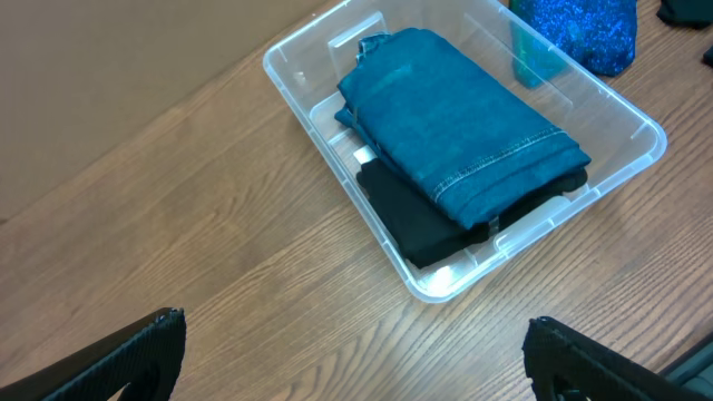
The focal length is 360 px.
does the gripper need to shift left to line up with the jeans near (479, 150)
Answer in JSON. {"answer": false}
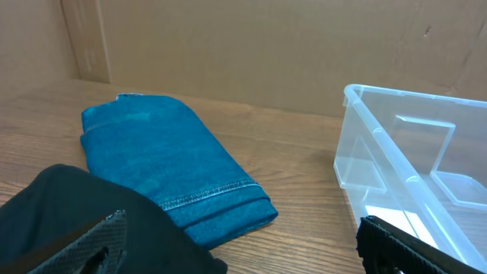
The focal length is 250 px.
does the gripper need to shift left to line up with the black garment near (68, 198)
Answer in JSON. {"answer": true}
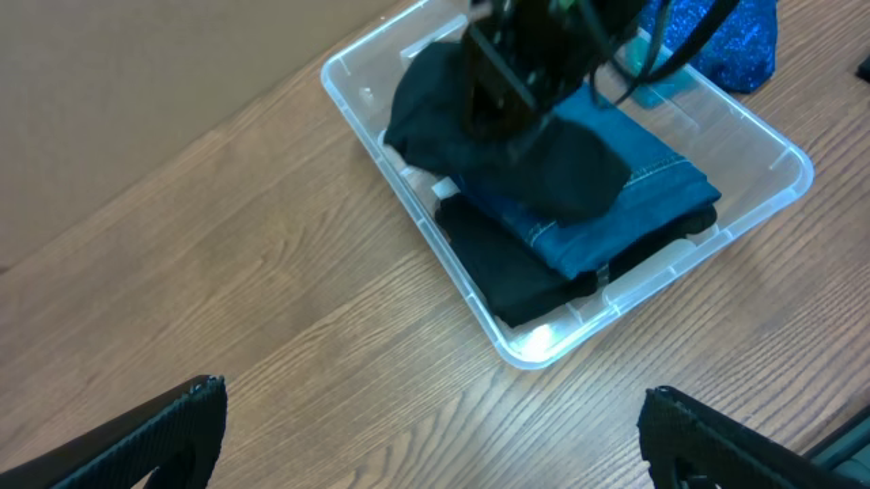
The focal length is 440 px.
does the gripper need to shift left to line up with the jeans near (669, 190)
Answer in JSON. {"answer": false}
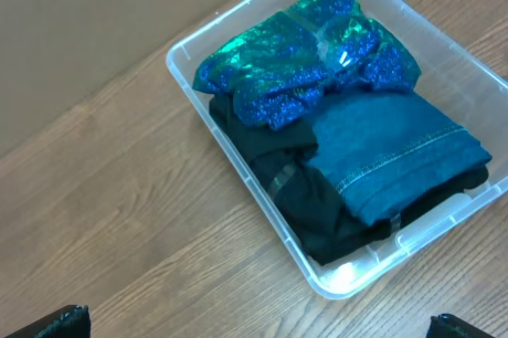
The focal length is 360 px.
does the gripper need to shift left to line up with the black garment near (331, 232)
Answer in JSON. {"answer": false}
